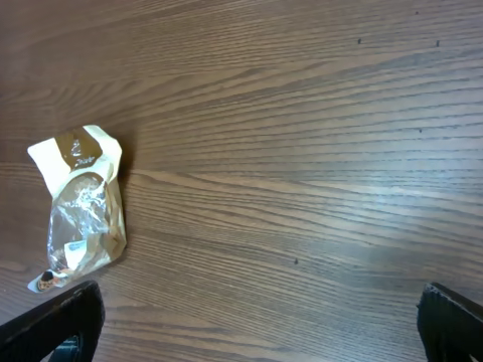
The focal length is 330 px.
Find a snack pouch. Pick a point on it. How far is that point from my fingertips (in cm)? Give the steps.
Where the fingertips would meet: pixel (257, 299), depth ≈ 9.5 cm
Snack pouch: pixel (76, 157), depth ≈ 42.6 cm
Forward = object depth - fingertip depth = 42.6 - 9.5 = 33.1 cm
Right of the fingertips ≈ -23.8 cm
Down from the fingertips ≈ -6.4 cm
Distance = sqrt(forward^2 + right^2 + down^2) = sqrt(33.1^2 + (-23.8)^2 + (-6.4)^2) = 41.3 cm
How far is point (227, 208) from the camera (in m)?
0.358
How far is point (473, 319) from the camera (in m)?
0.071
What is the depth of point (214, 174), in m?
0.369
